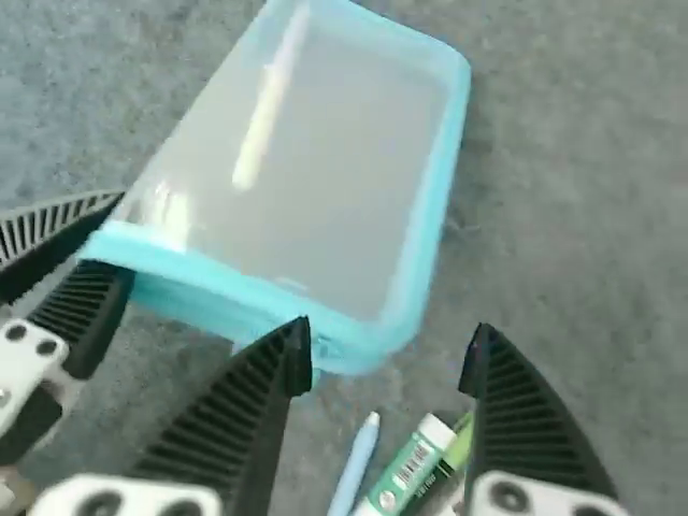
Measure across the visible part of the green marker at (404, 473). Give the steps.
Physical span ≈ 1.8 cm
Edge pixels: (392, 464), (419, 484)
Apparent span = √((419 - 392)² + (484 - 464)²) = 34 px
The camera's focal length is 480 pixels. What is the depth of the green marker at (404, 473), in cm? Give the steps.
Distance from the camera = focal length · physical span / apparent span = 480 · 1.8 / 34 = 25.4 cm
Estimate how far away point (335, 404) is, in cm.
28.3
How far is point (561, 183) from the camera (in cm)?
30.2
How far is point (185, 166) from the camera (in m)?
0.217
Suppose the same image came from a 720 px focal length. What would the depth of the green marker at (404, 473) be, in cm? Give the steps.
Distance from the camera = focal length · physical span / apparent span = 720 · 1.8 / 34 = 38.1 cm
